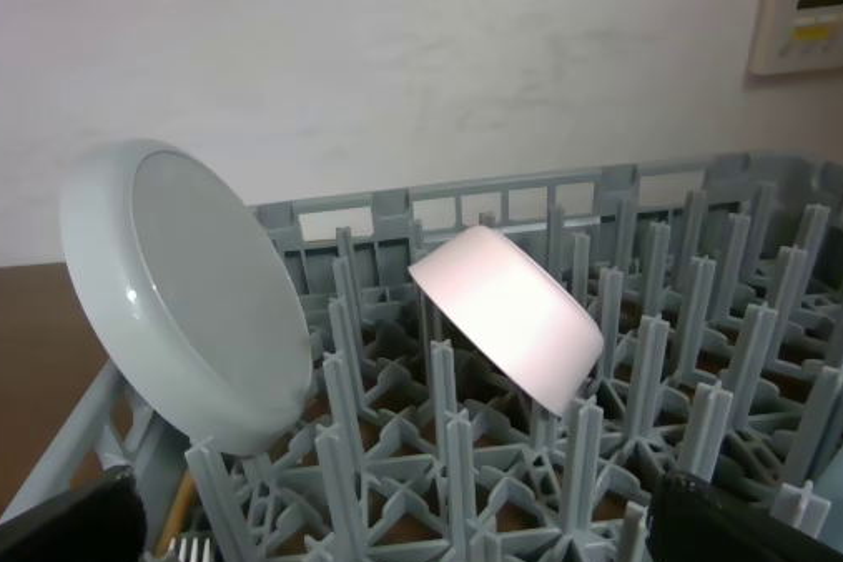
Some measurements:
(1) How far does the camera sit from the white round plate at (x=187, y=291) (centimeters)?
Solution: 24.7 centimeters
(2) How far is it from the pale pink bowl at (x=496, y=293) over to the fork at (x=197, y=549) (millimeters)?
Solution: 184 millimeters
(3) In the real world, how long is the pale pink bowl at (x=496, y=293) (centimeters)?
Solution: 10.1 centimeters
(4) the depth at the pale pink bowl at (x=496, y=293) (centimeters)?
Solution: 26.5 centimeters
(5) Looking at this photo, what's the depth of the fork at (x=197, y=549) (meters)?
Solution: 0.245 meters
